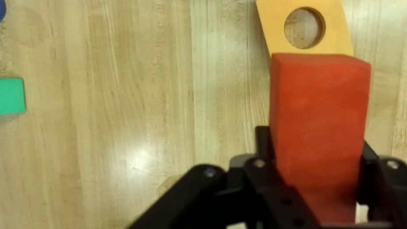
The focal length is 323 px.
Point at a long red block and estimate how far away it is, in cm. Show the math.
Position in the image: (320, 98)
Opposite edges: (271, 138), (362, 139)
Span in pixels = √((362 − 271)² + (139 − 138)²) = 91 px
True span ≈ 3.8 cm
Depth = focal length × true span / span in pixels = 323 × 3.8 / 91 = 13.5 cm
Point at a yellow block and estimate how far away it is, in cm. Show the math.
Position in the image: (335, 25)
Opposite edges: (263, 34), (345, 15)
Span in pixels = √((345 − 263)² + (34 − 15)²) = 84 px
True span ≈ 7.6 cm
Depth = focal length × true span / span in pixels = 323 × 7.6 / 84 = 29.2 cm
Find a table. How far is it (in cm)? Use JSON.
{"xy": [141, 63], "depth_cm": 33.4}
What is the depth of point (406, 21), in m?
0.316
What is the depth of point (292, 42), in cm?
32.4
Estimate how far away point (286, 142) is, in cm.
13.5
